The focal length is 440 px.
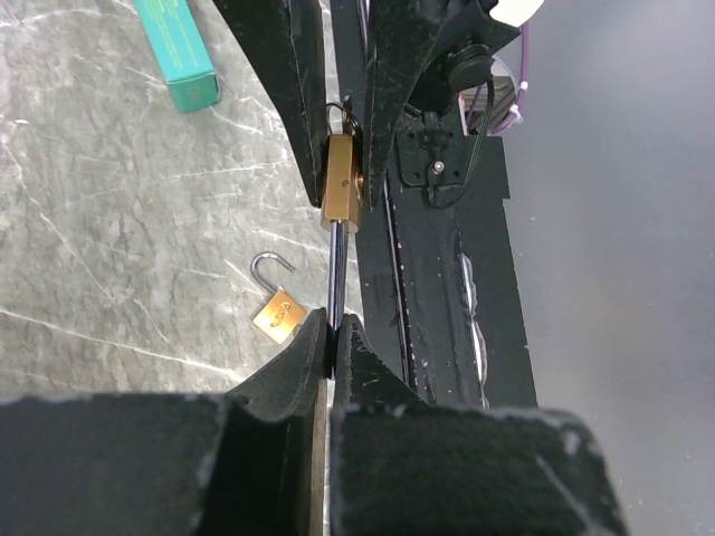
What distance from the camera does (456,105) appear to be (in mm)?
434

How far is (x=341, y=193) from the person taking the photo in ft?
0.426

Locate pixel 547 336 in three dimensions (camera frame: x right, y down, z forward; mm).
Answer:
(187, 64, 424)

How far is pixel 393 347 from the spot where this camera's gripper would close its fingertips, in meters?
0.264

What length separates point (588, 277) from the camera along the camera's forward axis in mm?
442

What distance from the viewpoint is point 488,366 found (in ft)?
1.341

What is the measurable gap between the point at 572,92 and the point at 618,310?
0.240 meters

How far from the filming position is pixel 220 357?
371mm

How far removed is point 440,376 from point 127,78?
0.393 metres

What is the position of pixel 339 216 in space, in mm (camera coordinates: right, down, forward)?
(-5, -16, 130)

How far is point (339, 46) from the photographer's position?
0.436 meters

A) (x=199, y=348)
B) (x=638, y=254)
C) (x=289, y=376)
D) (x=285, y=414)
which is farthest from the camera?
(x=638, y=254)

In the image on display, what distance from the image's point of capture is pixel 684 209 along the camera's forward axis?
18.79 inches

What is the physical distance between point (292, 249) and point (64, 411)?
1.196 feet

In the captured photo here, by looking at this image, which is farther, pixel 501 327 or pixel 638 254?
pixel 638 254

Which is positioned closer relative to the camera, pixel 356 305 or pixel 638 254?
pixel 356 305

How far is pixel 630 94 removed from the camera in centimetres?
48.6

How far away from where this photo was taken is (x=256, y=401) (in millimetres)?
75

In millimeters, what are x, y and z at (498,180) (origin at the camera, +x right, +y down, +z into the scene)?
(144, -91, 439)

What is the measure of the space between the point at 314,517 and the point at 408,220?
0.354 m

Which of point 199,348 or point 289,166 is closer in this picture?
point 199,348

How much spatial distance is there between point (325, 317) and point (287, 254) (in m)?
0.268

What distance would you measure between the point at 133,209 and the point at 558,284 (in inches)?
15.90

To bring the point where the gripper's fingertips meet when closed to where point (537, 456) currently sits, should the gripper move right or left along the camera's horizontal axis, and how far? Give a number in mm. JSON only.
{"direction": "right", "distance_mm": 19}

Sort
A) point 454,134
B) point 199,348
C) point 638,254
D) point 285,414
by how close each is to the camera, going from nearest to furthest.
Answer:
point 285,414 < point 199,348 < point 454,134 < point 638,254

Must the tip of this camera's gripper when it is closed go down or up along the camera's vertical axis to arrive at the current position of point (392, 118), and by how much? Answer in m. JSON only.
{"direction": "up", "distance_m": 0.058}

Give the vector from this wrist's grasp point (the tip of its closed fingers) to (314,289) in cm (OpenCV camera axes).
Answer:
(-3.1, -0.1, 24.5)
